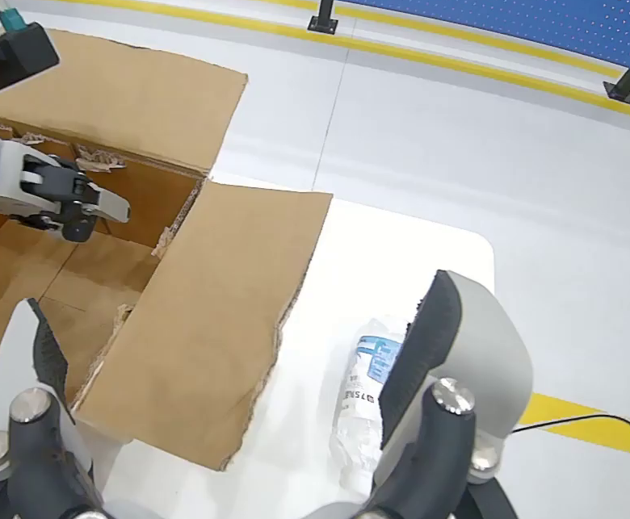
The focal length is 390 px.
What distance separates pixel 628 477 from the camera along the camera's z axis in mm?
1045

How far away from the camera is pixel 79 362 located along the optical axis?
1.305 feet

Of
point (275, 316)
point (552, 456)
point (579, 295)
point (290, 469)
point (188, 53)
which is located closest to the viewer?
point (275, 316)

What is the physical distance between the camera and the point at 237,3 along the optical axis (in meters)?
2.004

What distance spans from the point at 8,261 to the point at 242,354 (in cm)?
39.1

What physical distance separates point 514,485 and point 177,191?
1.051m

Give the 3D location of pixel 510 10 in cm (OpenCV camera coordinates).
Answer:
(93.6, -117.3, 192.9)

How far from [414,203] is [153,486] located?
1.288 meters

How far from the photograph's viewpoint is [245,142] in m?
1.504

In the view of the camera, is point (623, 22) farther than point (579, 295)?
Yes

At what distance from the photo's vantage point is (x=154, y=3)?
1.910m

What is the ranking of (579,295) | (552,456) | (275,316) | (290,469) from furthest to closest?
(579,295) > (552,456) > (290,469) > (275,316)

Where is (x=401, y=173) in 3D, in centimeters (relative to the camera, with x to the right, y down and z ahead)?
(32.6, -31.5, 154.7)

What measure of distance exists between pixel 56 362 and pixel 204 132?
32.1 cm

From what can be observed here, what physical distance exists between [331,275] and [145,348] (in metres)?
0.287

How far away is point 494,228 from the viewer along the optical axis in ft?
4.816

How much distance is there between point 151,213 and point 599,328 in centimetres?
139.8

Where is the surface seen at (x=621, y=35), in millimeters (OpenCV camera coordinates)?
(1450, -1052, 1934)

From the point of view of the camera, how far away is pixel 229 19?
6.356ft

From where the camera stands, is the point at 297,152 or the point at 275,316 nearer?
the point at 275,316

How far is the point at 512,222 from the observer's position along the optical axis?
1500mm

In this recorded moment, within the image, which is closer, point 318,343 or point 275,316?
point 275,316

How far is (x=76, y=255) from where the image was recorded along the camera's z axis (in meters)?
0.465
